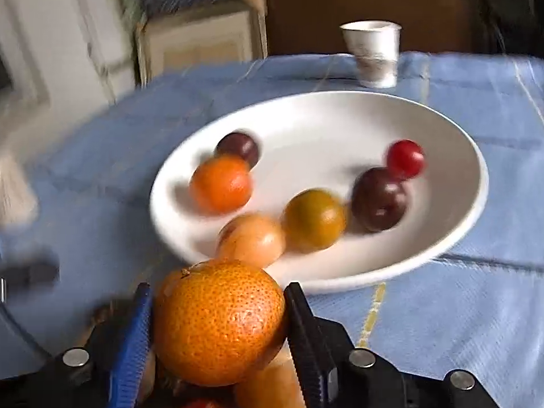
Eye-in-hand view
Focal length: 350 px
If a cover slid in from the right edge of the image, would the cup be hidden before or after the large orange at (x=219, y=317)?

before

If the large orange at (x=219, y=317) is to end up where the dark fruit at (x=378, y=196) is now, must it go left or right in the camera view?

right

